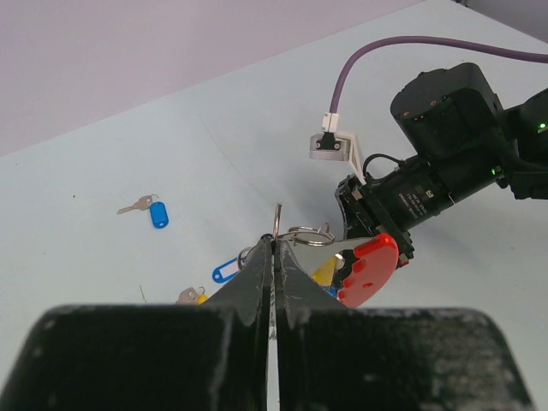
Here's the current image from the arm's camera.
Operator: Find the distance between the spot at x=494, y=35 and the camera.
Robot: ~680 mm.
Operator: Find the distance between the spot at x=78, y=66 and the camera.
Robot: ~543 mm.
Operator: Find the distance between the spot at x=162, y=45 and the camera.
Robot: ~583 mm.
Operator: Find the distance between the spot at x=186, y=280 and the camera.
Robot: ~418 mm.
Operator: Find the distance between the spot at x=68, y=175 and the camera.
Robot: ~545 mm.
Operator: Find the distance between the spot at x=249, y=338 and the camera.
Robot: ~45 mm.
